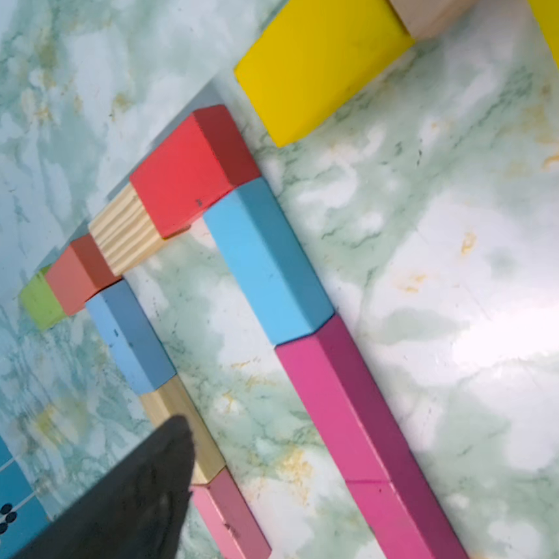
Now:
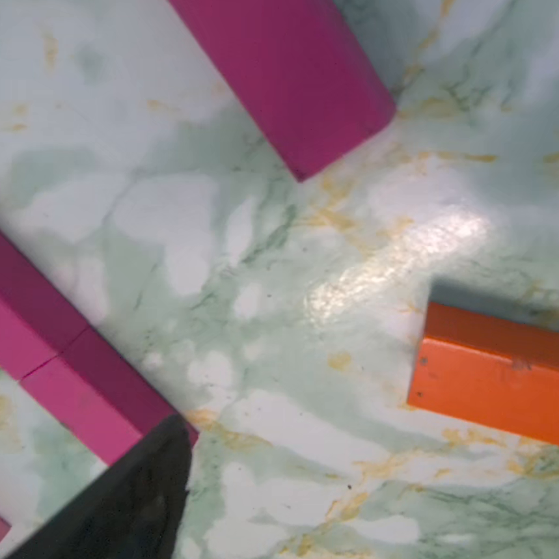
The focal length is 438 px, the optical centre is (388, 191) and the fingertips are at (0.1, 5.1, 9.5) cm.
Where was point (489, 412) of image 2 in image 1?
out of view
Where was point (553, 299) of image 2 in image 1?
out of view
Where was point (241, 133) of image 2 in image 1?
out of view
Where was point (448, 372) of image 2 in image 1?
out of view
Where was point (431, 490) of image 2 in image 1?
out of view
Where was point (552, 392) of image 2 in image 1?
out of view
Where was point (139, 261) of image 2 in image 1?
[480, 423]
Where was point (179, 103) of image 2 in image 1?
out of view
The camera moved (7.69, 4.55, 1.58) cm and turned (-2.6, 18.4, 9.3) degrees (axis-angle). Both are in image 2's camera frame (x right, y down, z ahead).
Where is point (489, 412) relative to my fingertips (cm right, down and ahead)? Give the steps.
Same point in image 1: out of view, so can't triangulate
Depth by eye ≈ 13.1 cm
Right of the camera ≈ 3.0 cm
Down from the camera ≈ 6.2 cm
From the fingertips = (right, down, depth) - fingertips = (3.0, 6.2, 13.1) - (0.1, 5.1, 9.5) = (2.9, 1.1, 3.6) cm
Would the fingertips close on that exact spot? no
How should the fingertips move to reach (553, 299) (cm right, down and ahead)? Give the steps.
Same point in image 1: out of view, so can't triangulate
Depth by eye ≈ 12.9 cm
Right of the camera ≈ 4.8 cm
Down from the camera ≈ 3.0 cm
From the fingertips = (right, down, depth) - fingertips = (4.8, 3.0, 12.9) - (0.1, 5.1, 9.5) = (4.7, -2.1, 3.4) cm
Would the fingertips close on that exact spot? no
